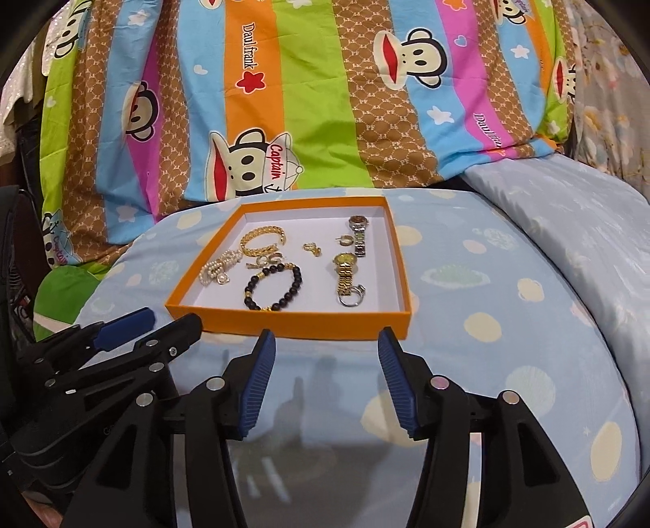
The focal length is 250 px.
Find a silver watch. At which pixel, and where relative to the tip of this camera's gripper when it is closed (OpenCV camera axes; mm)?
[360, 234], offset (38, -83, 162)

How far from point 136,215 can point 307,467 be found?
0.692 meters

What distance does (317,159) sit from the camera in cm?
48.7

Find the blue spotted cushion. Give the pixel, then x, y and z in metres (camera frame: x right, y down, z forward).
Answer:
[508,325], at (0.159, 0.045, 0.175)

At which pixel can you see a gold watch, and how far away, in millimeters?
(345,270), 239 millimeters

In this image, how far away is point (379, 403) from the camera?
0.482ft

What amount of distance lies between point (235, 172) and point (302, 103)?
208 millimetres

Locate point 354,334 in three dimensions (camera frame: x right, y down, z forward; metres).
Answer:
(0.020, 0.045, 0.182)

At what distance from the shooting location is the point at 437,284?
8.90 inches

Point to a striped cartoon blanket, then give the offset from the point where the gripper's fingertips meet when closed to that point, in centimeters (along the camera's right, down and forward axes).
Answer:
(325,81), offset (-0.4, -46.3, 31.2)

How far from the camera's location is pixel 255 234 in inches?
12.84

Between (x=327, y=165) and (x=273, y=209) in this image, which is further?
(x=327, y=165)

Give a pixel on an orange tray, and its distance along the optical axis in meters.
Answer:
(293, 323), 0.180 meters

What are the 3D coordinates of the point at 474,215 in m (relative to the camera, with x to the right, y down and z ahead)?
(0.221, -0.086, 0.324)

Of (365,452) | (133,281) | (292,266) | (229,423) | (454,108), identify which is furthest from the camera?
(454,108)

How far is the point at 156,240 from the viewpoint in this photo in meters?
0.362

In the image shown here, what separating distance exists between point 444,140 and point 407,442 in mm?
523

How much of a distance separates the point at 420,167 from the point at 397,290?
0.319 meters

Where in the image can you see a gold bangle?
[262,241]

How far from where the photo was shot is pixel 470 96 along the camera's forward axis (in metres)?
0.442

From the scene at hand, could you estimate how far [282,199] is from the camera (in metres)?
0.414

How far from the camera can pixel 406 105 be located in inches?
17.59

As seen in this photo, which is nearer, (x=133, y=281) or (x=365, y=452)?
(x=365, y=452)
